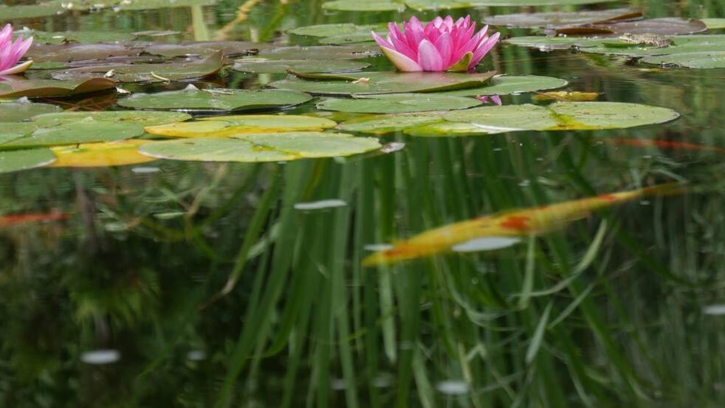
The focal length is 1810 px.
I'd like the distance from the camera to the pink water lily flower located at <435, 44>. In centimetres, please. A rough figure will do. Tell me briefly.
181 cm or so.
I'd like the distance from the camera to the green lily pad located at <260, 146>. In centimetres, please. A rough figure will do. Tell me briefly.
151 cm or so.
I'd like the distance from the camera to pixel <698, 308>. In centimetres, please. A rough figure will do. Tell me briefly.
115 cm or so.
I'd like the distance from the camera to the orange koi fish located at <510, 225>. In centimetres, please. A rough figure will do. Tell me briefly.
130 cm or so.
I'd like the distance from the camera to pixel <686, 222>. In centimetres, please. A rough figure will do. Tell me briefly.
130 cm or so.
